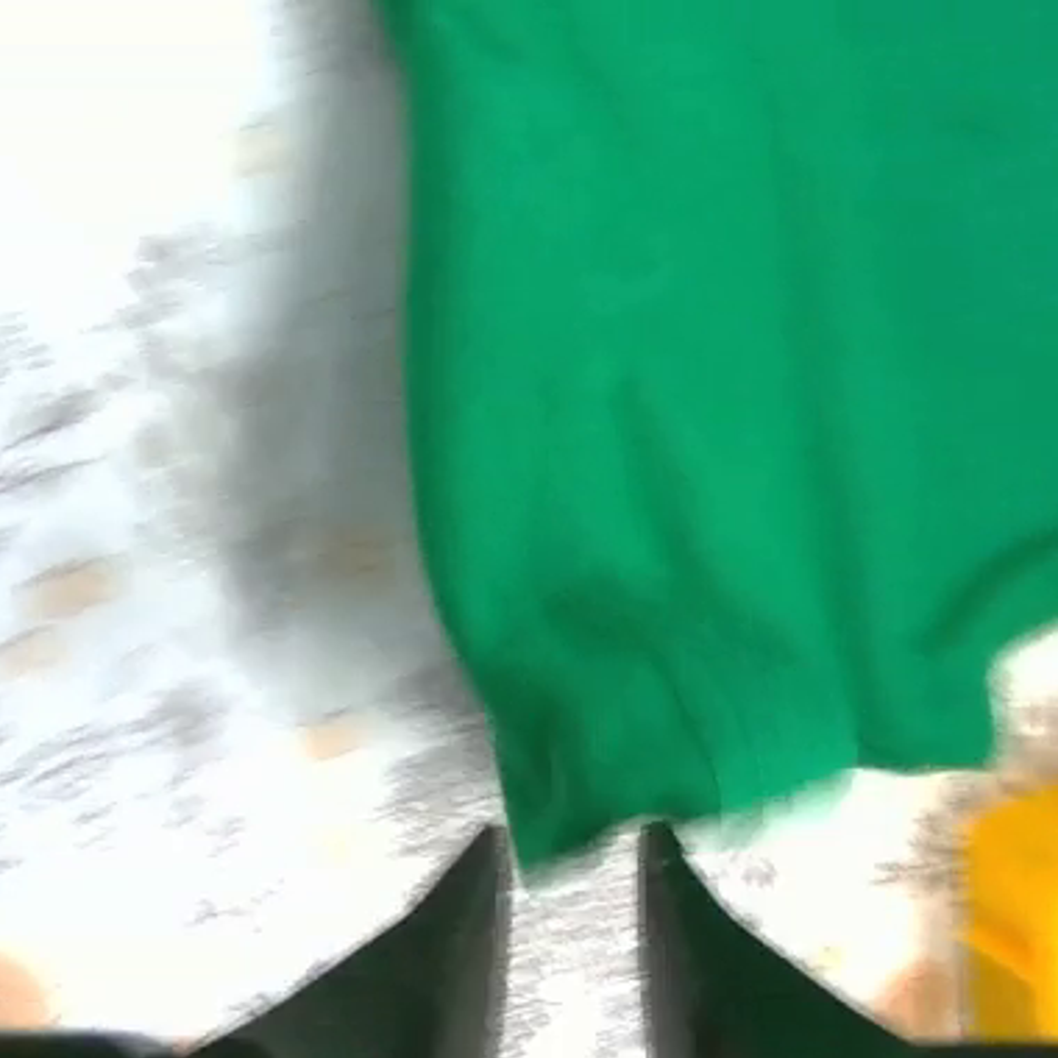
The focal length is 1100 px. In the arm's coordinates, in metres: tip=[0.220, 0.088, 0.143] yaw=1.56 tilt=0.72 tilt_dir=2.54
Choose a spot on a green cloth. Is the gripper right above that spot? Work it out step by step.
Green cloth: at (861, 341)
Going straight down, the gripper lands at: (331, 615)
Gap right in the image ~ 0.148 m
Gap up in the image ~ 0.065 m
Image right, in the arm's axes = (cos(yaw), sin(yaw)) = (cos(1.56), sin(1.56)) = (0.011, 1.000)
Image up, in the arm's axes = (-sin(yaw), cos(yaw)) = (-1.000, 0.011)
Move = gap right * image right + gap up * image up = 0.148 * (0.011, 1.000) + 0.065 * (-1.000, 0.011) = (-0.063, 0.149) m
Target = tip + move = (0.220, 0.088) + (-0.063, 0.149) = (0.157, 0.237) m
Distance to move = sqrt((-0.063)**2 + 0.149**2) = 0.162 m
Lined up (within 0.02 m)? 0.162 >= 0.02, so no
